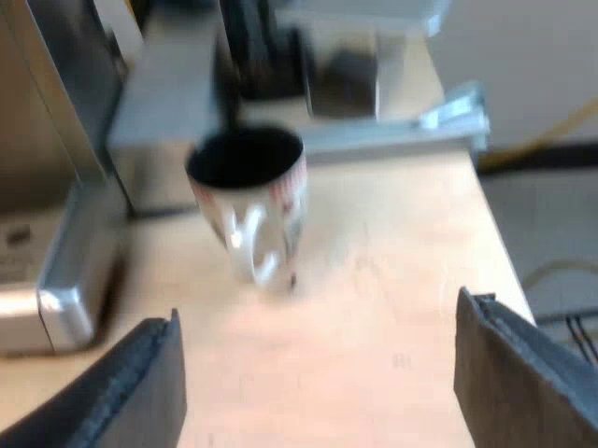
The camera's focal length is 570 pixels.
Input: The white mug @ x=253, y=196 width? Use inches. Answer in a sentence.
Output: Edge to edge, the white mug @ x=253, y=196 spans 2.9 inches.
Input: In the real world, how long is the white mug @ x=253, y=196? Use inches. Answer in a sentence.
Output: In real life, the white mug @ x=253, y=196 is about 4.5 inches long.
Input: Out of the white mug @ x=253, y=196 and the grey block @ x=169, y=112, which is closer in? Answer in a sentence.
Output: Comparing how far the white mug @ x=253, y=196 and the grey block @ x=169, y=112 are from the camera, the nearer is the white mug.
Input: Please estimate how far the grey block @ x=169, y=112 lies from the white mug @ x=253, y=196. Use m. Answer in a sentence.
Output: The grey block @ x=169, y=112 and the white mug @ x=253, y=196 sit about 0.169 metres from each other.
